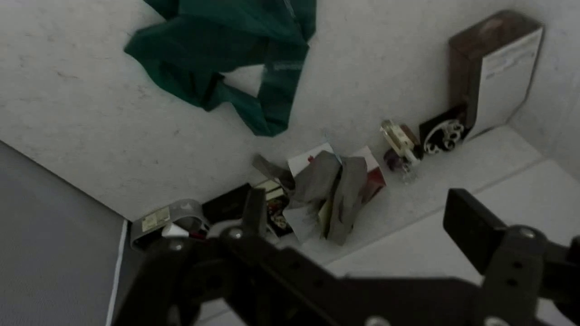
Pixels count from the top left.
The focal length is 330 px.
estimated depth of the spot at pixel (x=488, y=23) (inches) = 23.0
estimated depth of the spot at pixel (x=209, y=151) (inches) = 24.6
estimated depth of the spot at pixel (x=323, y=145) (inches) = 27.6
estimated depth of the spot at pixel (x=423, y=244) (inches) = 28.4
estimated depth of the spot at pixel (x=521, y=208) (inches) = 26.6
